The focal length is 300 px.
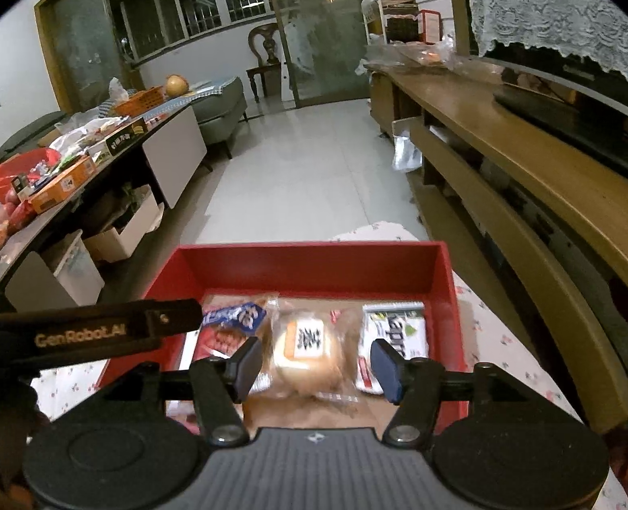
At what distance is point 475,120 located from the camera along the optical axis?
1.251 feet

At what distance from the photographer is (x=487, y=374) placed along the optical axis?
75 millimetres

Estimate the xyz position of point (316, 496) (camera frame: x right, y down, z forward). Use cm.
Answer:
(0.0, 3.9, 3.7)

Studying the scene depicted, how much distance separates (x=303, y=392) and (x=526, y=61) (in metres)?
0.694

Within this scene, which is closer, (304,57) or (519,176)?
(519,176)

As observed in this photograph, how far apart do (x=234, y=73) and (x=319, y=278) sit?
3.624 metres

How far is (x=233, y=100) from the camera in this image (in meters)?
1.550

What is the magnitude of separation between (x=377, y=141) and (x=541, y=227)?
1.235 meters

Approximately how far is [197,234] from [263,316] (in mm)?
859

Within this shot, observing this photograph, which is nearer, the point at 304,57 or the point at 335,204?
the point at 335,204

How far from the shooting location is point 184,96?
1406 millimetres

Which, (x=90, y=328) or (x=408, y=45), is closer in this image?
(x=90, y=328)

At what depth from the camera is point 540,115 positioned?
1.174ft

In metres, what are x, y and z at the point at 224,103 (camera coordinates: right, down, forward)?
(-0.465, -0.797, 1.375)

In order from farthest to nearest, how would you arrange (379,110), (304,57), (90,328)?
(304,57), (379,110), (90,328)

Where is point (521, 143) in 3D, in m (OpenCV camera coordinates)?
(0.266, -0.149, 0.300)

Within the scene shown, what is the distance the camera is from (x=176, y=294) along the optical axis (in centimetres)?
30.9

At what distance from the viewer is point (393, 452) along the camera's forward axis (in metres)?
0.048

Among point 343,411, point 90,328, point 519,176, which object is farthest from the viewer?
point 519,176

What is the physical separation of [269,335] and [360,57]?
8.458ft

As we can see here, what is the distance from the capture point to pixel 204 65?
9.558ft

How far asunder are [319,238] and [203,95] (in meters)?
1.035

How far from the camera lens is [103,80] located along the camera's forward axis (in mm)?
1934
